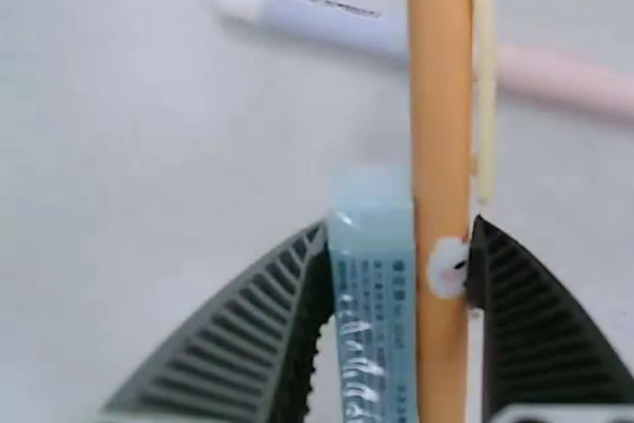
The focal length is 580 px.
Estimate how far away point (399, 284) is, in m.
0.116
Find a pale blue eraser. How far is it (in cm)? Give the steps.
Location: (370, 225)
Opposite edges: (334, 308), (413, 305)
Size in pixels = √((413 - 334)² + (308 - 305)²) = 79 px
Actual size ≈ 1.6 cm
Depth = focal length · actual size / size in pixels = 580 · 1.6 / 79 = 11.7 cm
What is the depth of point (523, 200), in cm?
19.9
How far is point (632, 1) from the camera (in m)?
0.178
